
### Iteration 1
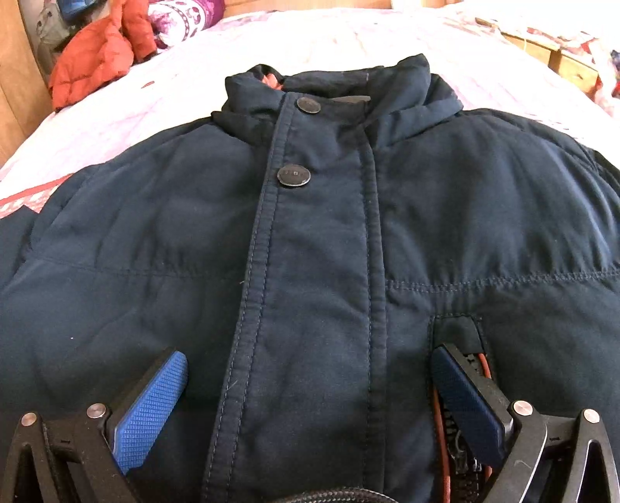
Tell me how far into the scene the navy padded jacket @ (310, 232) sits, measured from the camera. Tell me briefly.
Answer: Depth: 4.6in.

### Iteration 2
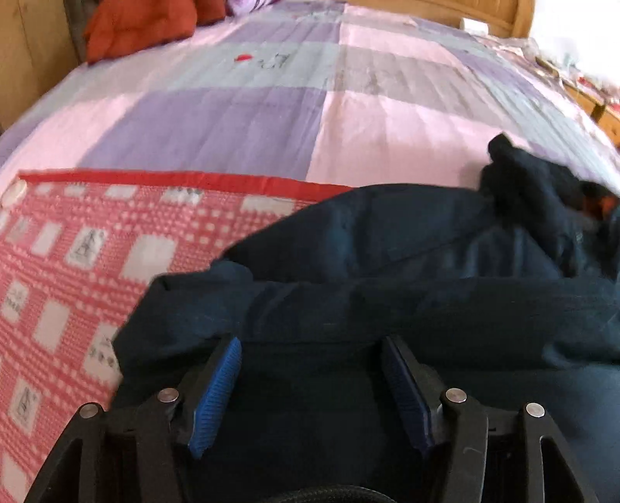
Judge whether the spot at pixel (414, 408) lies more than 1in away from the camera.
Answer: Yes
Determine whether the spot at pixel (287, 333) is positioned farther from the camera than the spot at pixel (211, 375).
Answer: Yes
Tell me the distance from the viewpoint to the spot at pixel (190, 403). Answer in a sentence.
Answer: Its depth is about 2.4in.
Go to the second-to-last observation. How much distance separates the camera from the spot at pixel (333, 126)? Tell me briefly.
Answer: Roughly 6.1in from the viewpoint.
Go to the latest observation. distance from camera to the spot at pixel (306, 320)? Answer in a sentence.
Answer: Its depth is about 4.2in.
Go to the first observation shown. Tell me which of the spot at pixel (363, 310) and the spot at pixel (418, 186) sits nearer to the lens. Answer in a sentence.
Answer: The nearer one is the spot at pixel (363, 310).
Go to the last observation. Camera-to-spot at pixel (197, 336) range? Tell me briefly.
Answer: Around 4.0in.
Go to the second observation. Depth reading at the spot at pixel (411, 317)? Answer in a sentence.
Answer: It's about 4.0in away.
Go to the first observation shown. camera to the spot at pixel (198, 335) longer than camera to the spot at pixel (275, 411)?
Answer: Yes
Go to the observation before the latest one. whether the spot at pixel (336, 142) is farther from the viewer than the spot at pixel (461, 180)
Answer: Yes
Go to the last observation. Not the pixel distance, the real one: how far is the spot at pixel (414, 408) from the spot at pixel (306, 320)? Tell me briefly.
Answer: Roughly 2.4in in a straight line.
